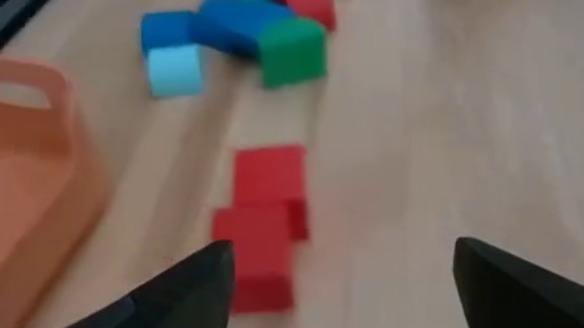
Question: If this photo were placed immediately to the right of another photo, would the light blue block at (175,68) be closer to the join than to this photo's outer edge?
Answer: yes

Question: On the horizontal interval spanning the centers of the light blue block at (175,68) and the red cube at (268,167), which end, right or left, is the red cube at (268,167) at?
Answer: right

